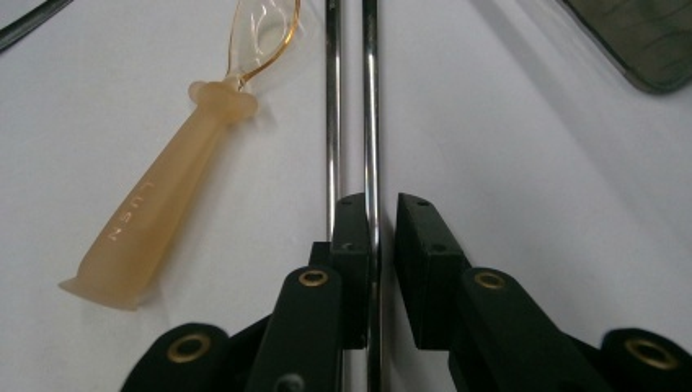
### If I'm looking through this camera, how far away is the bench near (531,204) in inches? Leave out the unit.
4.5

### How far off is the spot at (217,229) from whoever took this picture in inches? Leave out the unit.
4.6

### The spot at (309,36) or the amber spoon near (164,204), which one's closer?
amber spoon near (164,204)

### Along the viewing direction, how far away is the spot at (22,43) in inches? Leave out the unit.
5.9

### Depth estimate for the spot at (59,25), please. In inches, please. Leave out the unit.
6.0

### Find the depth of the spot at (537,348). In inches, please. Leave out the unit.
2.0

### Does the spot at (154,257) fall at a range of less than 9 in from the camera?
Yes.

